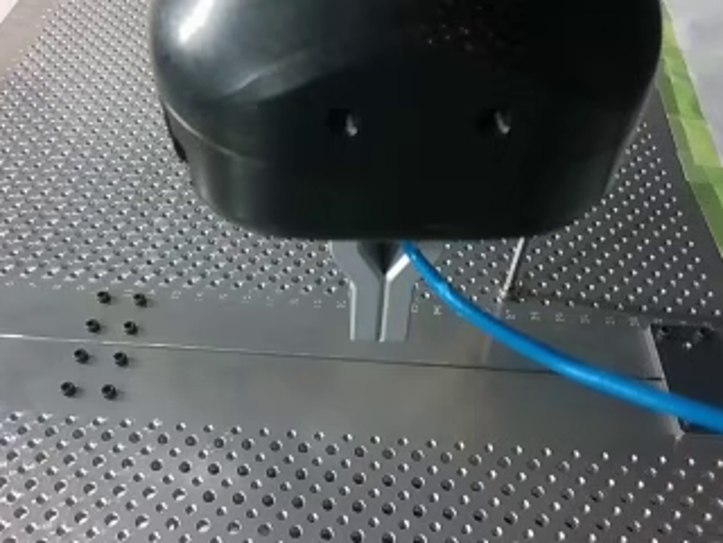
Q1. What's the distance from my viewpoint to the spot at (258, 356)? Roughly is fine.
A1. 53cm

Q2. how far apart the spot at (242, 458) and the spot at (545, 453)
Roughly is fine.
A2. 21cm

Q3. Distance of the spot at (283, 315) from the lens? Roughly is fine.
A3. 56cm

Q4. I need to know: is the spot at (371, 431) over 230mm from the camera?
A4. yes

